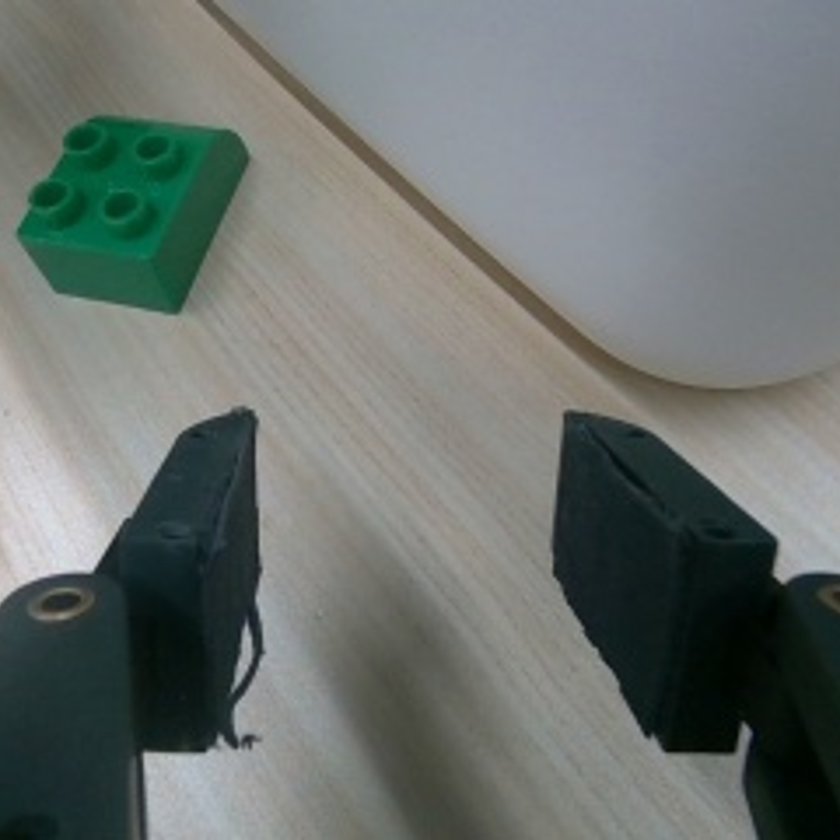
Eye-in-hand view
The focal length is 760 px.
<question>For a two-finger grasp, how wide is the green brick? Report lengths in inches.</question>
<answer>1.4in</answer>
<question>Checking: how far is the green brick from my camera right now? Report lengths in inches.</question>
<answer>5.8in</answer>
